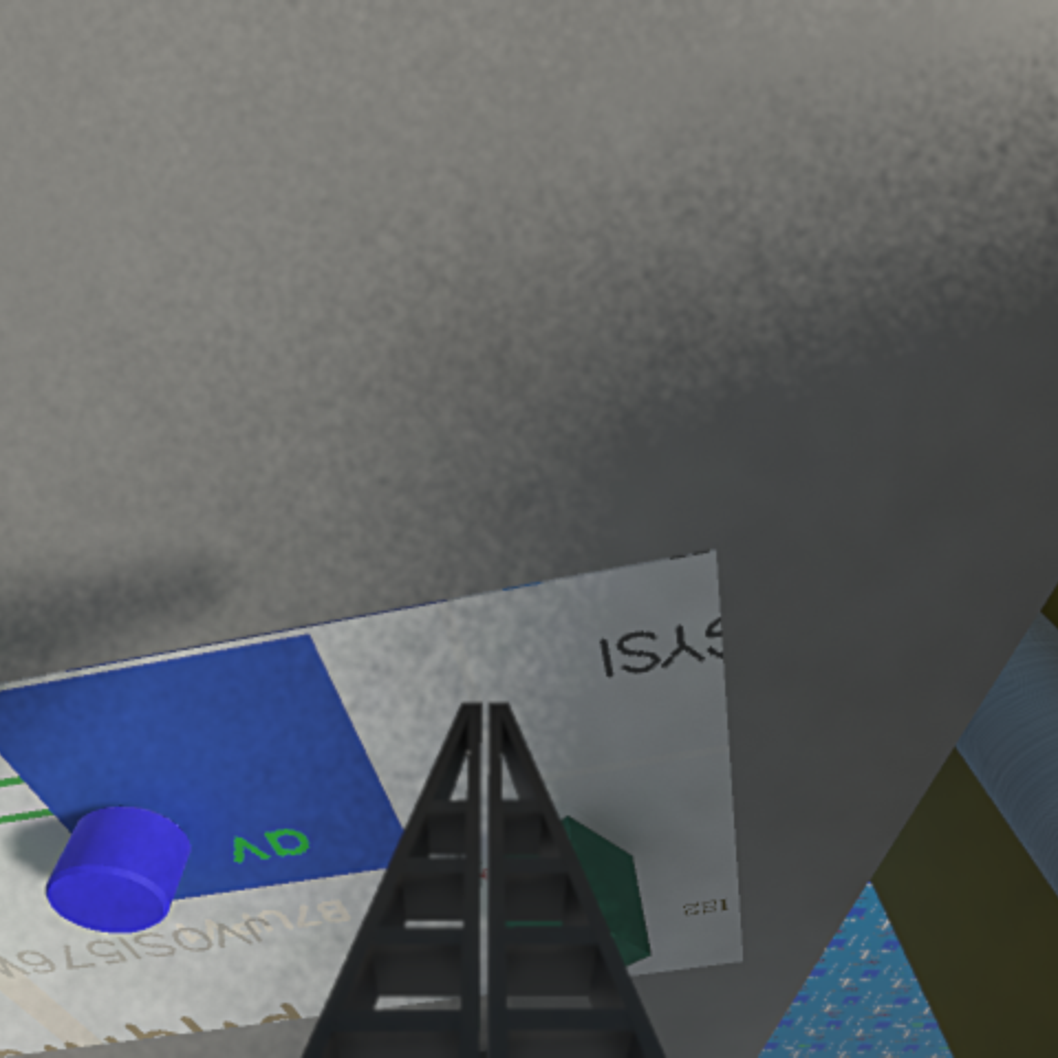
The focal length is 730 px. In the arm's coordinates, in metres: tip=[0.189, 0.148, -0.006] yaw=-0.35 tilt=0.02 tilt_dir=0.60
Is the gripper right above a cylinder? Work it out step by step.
Cylinder: at (120, 871)
Where the gripper would land: (483, 515)
Error right in the picture ≈ -0.110 m
Error up in the picture ≈ -0.113 m
Picture right, in the arm's axes = (cos(yaw), sin(yaw)) = (cos(-0.35), sin(-0.35)) = (0.939, -0.343)
Picture up, in the arm's axes = (-sin(yaw), cos(yaw)) = (0.343, 0.939)
Move = error right × picture right + error up × picture up = -0.110 × (0.939, -0.343) + (-0.113) × (0.343, 0.939) = (-0.142, -0.068) m
New position = tip + move = (0.189, 0.148) + (-0.142, -0.068) = (0.047, 0.080) m
Length of the move = √((-0.142)² + (-0.068)²) = 0.157 m
Lined up (within 0.02 m)? 0.157 ≥ 0.02, so no
